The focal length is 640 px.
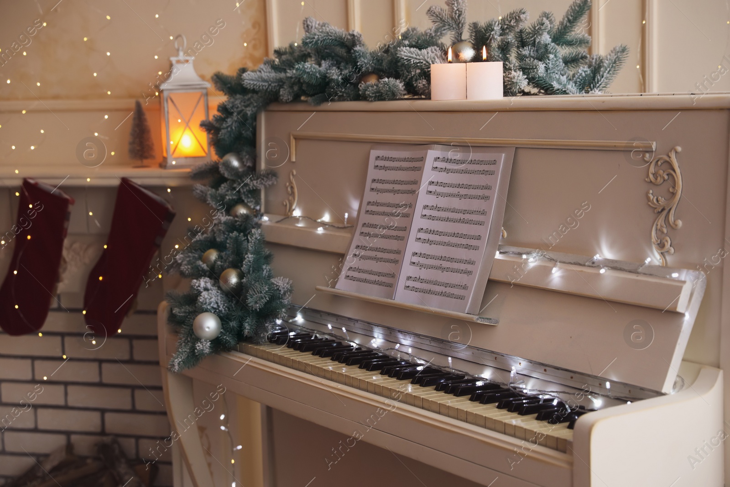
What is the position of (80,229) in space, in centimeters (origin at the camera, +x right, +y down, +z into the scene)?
(-114, -5, 257)

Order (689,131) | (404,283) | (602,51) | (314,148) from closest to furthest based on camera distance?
(689,131)
(404,283)
(314,148)
(602,51)

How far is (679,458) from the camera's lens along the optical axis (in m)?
1.18

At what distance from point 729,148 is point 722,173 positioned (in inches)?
1.8

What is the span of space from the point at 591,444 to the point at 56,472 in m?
2.50

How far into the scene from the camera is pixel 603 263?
1.32 m

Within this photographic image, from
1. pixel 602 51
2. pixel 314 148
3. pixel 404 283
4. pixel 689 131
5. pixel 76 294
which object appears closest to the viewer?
pixel 689 131

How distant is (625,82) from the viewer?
2.25 metres

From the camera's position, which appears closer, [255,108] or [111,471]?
[255,108]

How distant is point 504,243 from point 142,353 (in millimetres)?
1833

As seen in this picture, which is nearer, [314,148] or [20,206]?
[314,148]

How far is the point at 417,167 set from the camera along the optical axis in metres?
1.63

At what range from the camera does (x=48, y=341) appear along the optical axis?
2791 millimetres

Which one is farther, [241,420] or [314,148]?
[241,420]

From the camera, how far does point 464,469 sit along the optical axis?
49.4 inches

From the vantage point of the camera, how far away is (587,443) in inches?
40.8

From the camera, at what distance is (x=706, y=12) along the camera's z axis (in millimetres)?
2076

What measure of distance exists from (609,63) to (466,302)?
827 mm

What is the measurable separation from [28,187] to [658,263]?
2.24 meters

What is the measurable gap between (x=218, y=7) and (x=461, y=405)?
6.79 feet

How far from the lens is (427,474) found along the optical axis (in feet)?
6.06

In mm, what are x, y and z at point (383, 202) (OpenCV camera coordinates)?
(50, -107, 1692)

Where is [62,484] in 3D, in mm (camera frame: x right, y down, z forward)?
(-1270, 1011, 2693)
